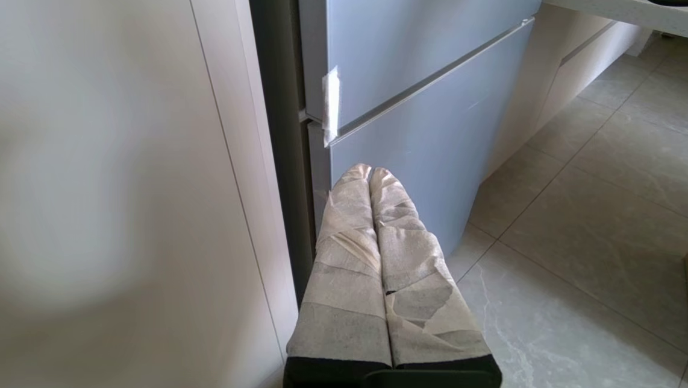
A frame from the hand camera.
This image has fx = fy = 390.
How far does the tiled floor near [581, 251] lie from the point of view of this shot, in mm? Leave out the unit.
=> 1424
How far does pixel [243, 84] lie from the point of view of this shot, in mm? Leave out the unit.
=> 475
How far does pixel [628, 75] lie from the point of view of this shot, in mm? Leave out the unit.
=> 2293
How far does pixel [293, 310] lie from the point of view of this shot, in mm? Leave out the unit.
=> 891
